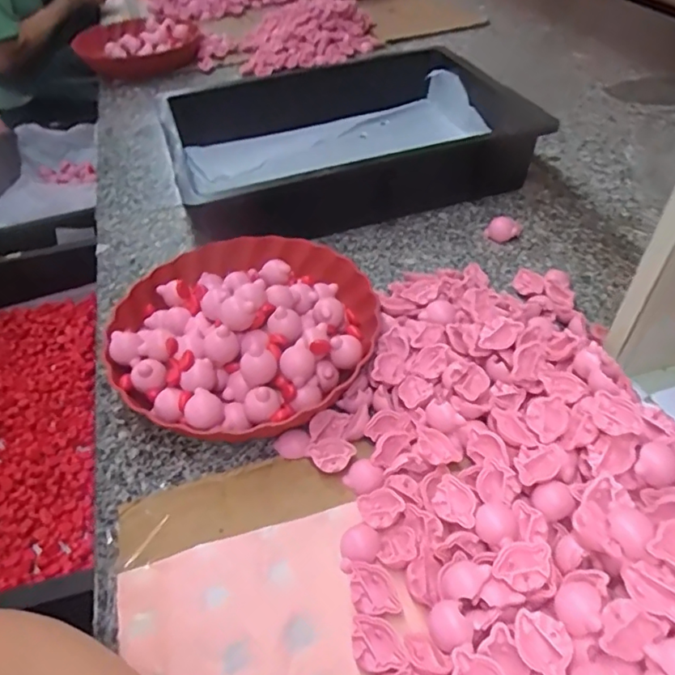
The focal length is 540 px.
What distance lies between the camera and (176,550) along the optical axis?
1.254 feet

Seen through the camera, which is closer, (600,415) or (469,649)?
(469,649)

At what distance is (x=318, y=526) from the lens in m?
0.391

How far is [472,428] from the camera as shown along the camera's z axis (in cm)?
40.9

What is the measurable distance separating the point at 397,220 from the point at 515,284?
0.173 m

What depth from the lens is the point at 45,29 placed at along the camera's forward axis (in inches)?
42.50

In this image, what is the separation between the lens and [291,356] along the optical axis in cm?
43.0

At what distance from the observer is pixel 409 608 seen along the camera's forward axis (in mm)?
352

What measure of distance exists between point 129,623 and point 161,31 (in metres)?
1.007

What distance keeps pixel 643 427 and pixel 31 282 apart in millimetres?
900

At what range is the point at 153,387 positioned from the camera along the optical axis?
433 millimetres

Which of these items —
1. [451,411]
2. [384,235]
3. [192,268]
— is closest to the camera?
[451,411]

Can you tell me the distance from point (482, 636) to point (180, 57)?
101.7 cm

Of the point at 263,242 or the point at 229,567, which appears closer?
the point at 229,567

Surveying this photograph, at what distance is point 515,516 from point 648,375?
19.1cm

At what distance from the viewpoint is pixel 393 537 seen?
0.376 meters

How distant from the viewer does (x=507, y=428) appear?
402 mm

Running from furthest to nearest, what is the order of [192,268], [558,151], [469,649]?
[558,151], [192,268], [469,649]

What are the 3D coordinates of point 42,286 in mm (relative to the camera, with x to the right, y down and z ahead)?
(-499, -87, 912)

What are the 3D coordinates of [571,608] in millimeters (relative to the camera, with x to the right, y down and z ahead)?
(129, 149, 303)

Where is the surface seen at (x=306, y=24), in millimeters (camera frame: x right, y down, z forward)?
(-59, -593, 1019)

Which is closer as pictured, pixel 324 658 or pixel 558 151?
pixel 324 658

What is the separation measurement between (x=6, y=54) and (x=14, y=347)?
0.619 m
